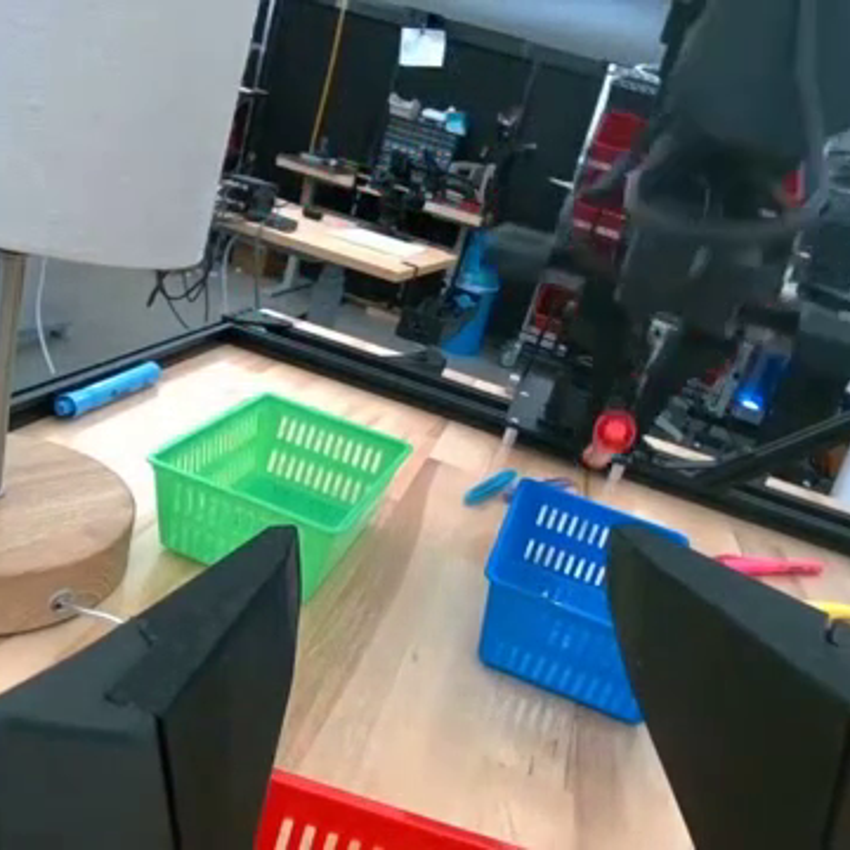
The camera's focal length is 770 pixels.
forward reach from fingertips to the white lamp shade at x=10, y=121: 18cm
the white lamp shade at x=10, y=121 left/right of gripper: Left
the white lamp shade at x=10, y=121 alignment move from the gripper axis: 14cm to the left / 7cm up
